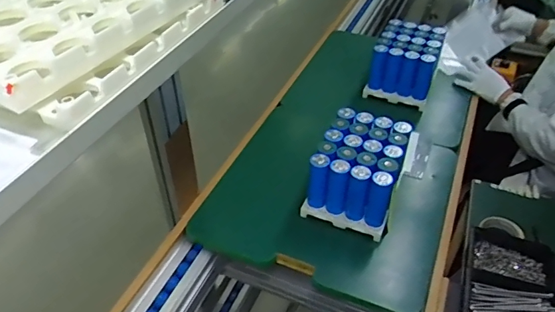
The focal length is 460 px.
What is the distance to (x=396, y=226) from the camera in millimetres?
989

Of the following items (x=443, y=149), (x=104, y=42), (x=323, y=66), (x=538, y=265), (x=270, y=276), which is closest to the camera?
(x=104, y=42)

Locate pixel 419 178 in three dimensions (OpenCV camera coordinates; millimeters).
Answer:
(333, 54, 1076)

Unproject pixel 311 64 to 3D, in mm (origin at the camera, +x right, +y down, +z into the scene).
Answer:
(100, -276, 1371)

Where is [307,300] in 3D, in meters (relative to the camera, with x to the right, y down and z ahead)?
(0.066, 0.320, 1.015)

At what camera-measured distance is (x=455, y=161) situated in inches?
44.52

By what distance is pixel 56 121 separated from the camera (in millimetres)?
353

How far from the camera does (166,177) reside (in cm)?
93.5

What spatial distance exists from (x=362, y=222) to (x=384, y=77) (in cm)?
50.3

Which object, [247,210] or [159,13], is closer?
[159,13]

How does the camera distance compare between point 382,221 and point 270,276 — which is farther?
point 270,276

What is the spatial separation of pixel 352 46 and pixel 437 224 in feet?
1.82

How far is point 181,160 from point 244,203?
18.6 cm

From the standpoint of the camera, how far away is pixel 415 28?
1.32 meters

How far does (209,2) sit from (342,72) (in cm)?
90.6

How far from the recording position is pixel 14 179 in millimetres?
308

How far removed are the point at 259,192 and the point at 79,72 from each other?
72.7 cm

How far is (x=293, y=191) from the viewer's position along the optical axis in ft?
3.41

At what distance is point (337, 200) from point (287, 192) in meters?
0.13

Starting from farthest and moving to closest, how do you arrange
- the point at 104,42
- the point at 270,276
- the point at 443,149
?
the point at 443,149, the point at 270,276, the point at 104,42

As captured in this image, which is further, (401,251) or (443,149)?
(443,149)

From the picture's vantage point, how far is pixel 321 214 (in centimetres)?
98.3

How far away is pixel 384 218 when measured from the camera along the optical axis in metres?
0.95
